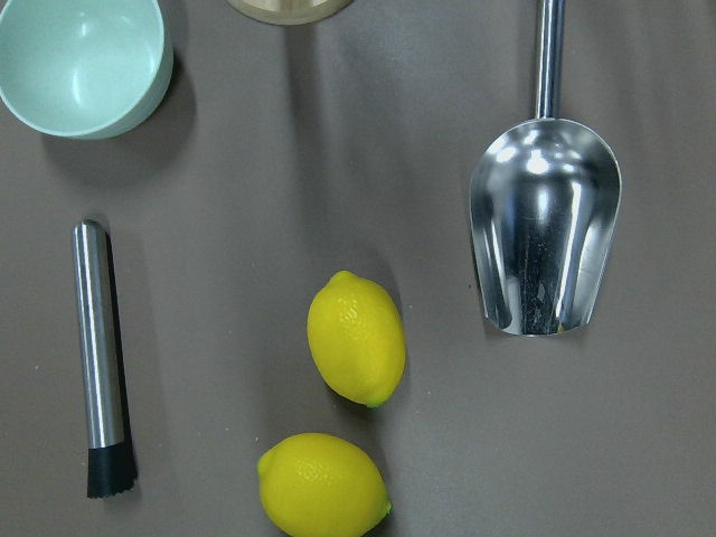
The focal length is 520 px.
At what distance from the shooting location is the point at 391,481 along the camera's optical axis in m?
0.377

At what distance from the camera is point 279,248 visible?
15.73 inches

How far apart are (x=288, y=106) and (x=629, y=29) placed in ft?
0.855

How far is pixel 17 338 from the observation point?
419 mm

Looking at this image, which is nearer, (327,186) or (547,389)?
(547,389)

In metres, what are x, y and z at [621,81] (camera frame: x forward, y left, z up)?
(0.377, -0.191, 0.136)

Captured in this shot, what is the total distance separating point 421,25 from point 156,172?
0.239 m

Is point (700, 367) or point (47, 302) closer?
point (700, 367)

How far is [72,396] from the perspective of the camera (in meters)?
0.410

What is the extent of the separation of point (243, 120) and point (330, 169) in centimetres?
8.2

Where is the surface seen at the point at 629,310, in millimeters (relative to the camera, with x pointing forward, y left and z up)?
(365, -191, -31)

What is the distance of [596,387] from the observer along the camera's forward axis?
364mm

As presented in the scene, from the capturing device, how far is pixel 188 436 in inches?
15.64

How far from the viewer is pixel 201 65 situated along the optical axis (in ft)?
1.372

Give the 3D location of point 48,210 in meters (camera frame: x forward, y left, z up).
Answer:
(0.425, 0.255, 0.046)

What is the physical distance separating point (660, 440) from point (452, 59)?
0.312 m

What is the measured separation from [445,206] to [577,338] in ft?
0.438

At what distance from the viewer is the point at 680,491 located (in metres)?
0.353

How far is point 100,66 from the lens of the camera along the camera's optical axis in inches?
16.54

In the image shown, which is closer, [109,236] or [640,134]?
[640,134]

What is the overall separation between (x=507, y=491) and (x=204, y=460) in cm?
22.5
